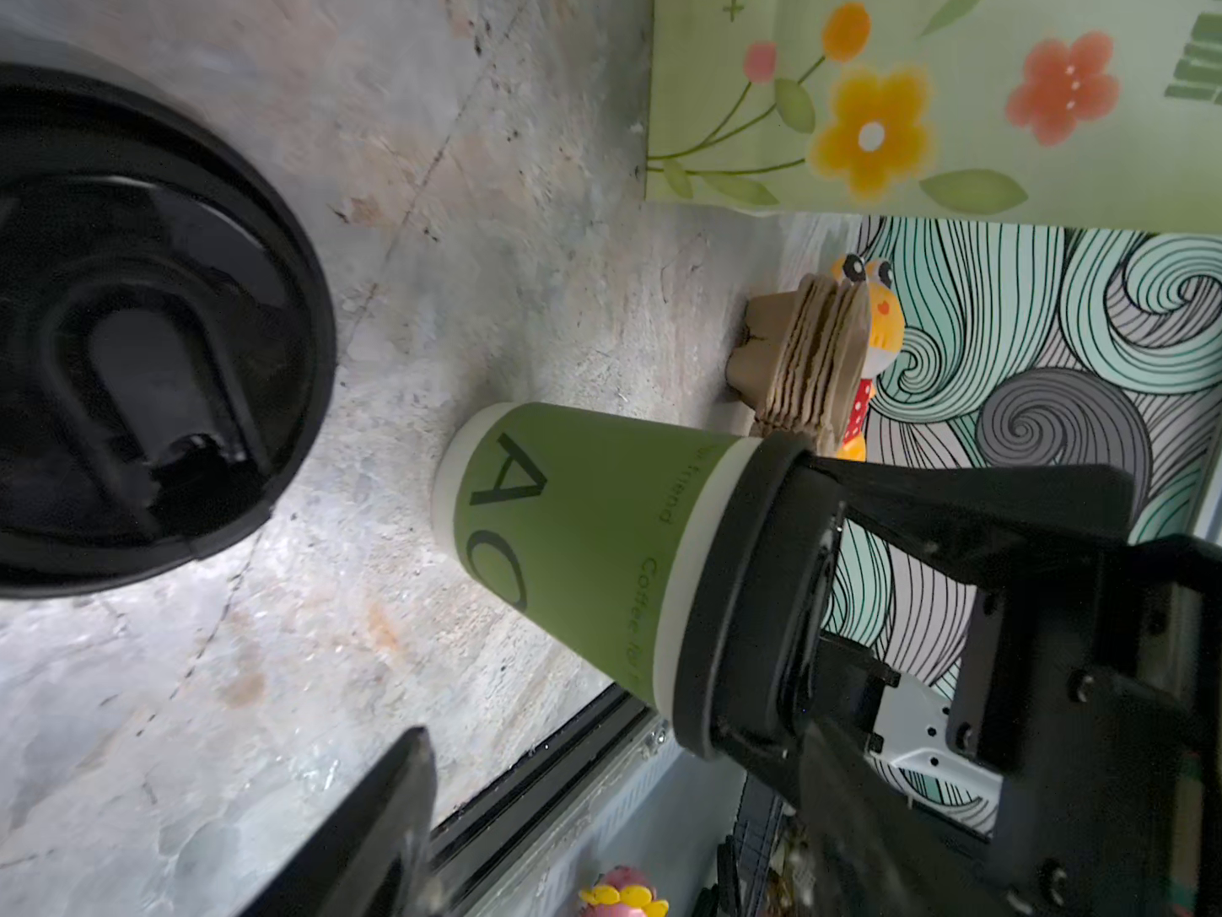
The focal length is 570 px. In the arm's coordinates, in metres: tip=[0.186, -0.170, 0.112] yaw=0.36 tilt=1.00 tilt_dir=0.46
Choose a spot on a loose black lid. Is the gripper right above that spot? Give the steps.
Loose black lid: pixel (61, 325)
Where the gripper would land: (264, 545)
Gap right in the picture ≈ -0.030 m
Gap up in the picture ≈ 0.063 m
Picture right, in the arm's axes = (cos(yaw), sin(yaw)) = (cos(0.36), sin(0.36)) = (0.936, 0.352)
Picture up, in the arm's axes = (-sin(yaw), cos(yaw)) = (-0.352, 0.936)
Move = gap right × picture right + gap up × picture up = -0.030 × (0.936, 0.352) + 0.063 × (-0.352, 0.936) = (-0.050, 0.048) m
New position = tip + move = (0.186, -0.170) + (-0.050, 0.048) = (0.136, -0.122) m
Length of the move = √((-0.050)² + 0.048²) = 0.069 m
Lined up (within 0.02 m)? 0.069 ≥ 0.02, so no
